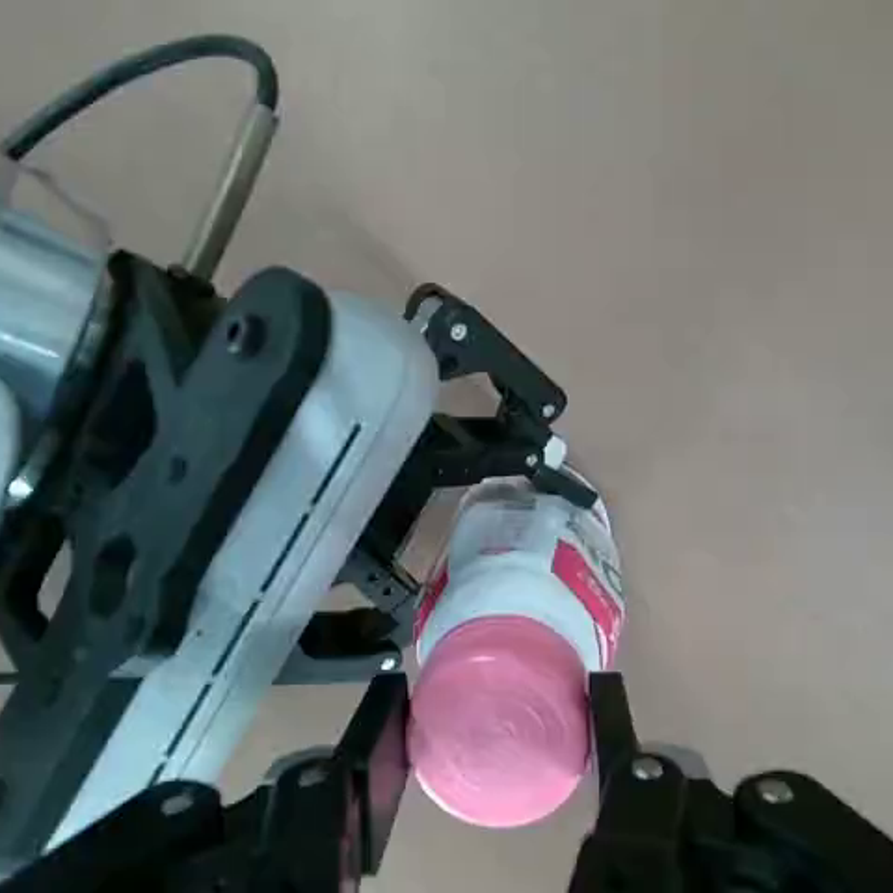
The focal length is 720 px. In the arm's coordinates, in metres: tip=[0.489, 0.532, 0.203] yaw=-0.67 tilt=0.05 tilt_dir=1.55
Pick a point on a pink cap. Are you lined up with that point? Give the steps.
Pink cap: at (495, 717)
Spot straight below the gripper: (502, 702)
Error right in the image ≈ 0.000 m
Error up in the image ≈ 0.003 m
Image right, in the arm's axes = (cos(yaw), sin(yaw)) = (cos(-0.67), sin(-0.67)) = (0.784, -0.621)
Image up, in the arm's axes = (-sin(yaw), cos(yaw)) = (0.621, 0.784)
Move = error right × image right + error up × image up = 0.000 × (0.784, -0.621) + 0.003 × (0.621, 0.784) = (0.002, 0.002) m
New position = tip + move = (0.489, 0.532) + (0.002, 0.002) = (0.491, 0.534) m
Distance to move = √(0.002² + 0.002²) = 0.003 m
Lined up (within 0.02 m)? 0.003 < 0.02, so yes
